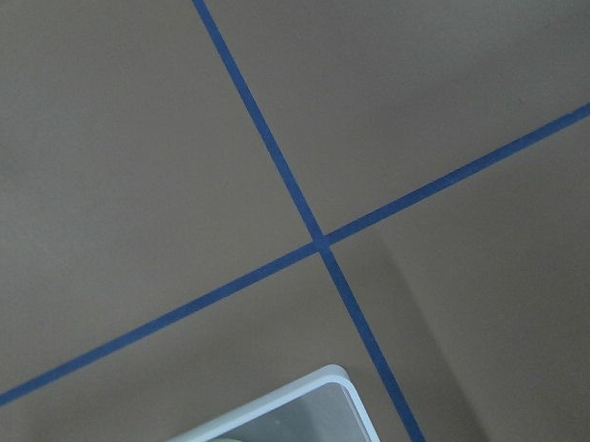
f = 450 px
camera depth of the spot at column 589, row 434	33 cm
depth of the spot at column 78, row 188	41 cm
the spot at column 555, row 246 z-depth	36 cm
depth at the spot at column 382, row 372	36 cm
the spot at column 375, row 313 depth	36 cm
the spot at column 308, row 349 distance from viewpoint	37 cm
